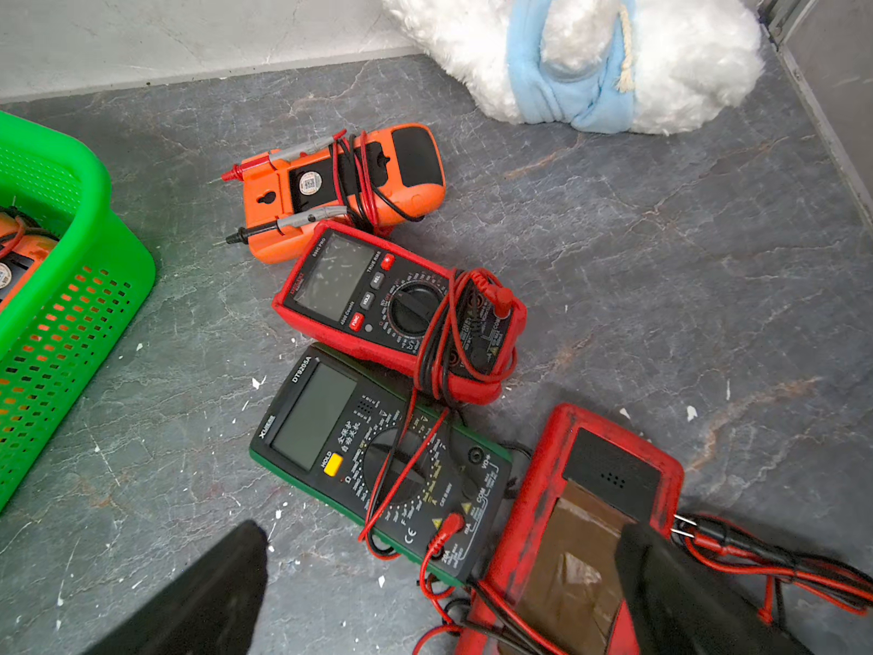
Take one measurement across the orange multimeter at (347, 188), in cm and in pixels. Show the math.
Actual size ≈ 16.5 cm
Edges: (245, 212), (442, 166)
Apparent size = √((442 − 245)² + (212 − 166)²) = 202 px
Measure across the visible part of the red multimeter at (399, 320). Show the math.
Actual size ≈ 7.5 cm
Edges: (379, 363), (428, 261)
Apparent size = √((428 − 379)² + (363 − 261)²) = 113 px
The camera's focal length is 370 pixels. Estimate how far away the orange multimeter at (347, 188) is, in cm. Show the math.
Distance from the camera = focal length × actual size / apparent size = 370 × 16.5 / 202 = 30.2 cm
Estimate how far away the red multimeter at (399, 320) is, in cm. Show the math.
Distance from the camera = focal length × actual size / apparent size = 370 × 7.5 / 113 = 24.6 cm
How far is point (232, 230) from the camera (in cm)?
34.0
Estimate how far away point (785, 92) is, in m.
0.355
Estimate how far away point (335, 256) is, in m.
0.269
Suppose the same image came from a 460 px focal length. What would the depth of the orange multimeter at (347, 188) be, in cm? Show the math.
Distance from the camera = focal length × actual size / apparent size = 460 × 16.5 / 202 = 37.6 cm
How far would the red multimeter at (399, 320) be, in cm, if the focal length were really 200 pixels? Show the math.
Distance from the camera = focal length × actual size / apparent size = 200 × 7.5 / 113 = 13.3 cm
